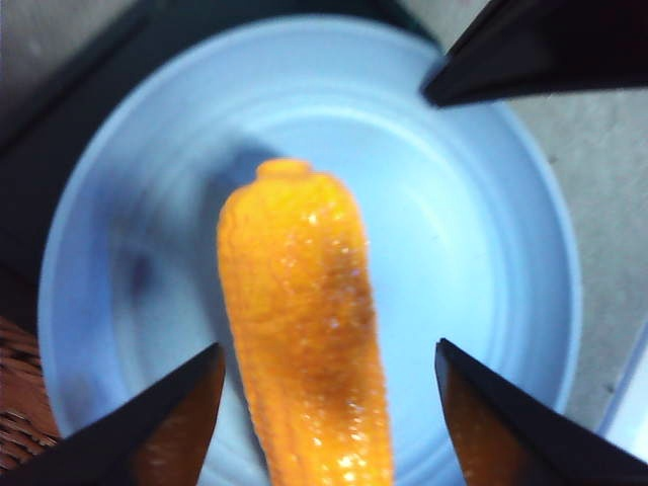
I want to know how far the light-blue plate at pixel 476,252 is from the camera. Answer in a sentence.
The light-blue plate at pixel 476,252 lies at roughly 27.4 centimeters from the camera.
In this image, is the spot at 524,401 over 5 centimeters away from the camera? Answer yes or no.
Yes.
Find the depth of the yellow-orange corn at pixel 304,325. Answer in a sentence.
The yellow-orange corn at pixel 304,325 lies at roughly 15.2 centimeters from the camera.
checking depth order, the spot at 610,61 or the spot at 472,172 nearer the camera? Answer in a sentence.
Of the two, the spot at 610,61 and the spot at 472,172, the one nearest the camera is the spot at 610,61.
How far does the spot at 544,432 lie from the point of view of this shot? Answer in a sentence.
The z-distance from the camera to the spot at 544,432 is 7.8 centimeters.
